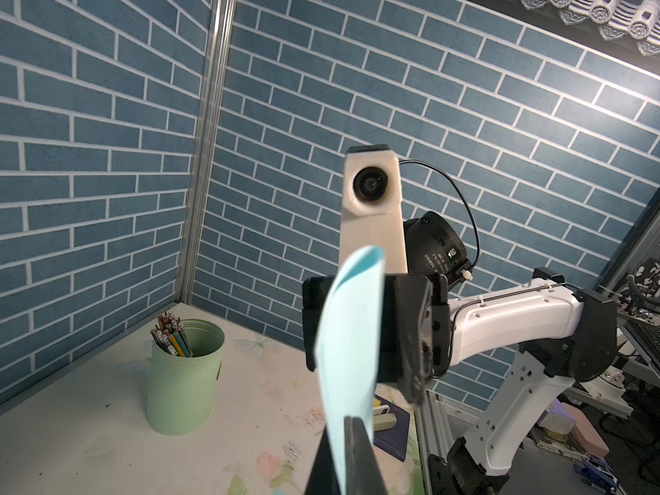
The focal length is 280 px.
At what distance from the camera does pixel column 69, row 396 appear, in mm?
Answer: 480 mm.
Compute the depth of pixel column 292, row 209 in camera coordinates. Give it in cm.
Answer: 72 cm.
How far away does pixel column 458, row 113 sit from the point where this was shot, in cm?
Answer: 59 cm.
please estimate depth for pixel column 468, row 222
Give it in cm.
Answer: 64 cm.
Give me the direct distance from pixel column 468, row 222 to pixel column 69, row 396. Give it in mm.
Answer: 836 mm.
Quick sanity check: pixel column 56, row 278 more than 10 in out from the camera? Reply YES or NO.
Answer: YES.
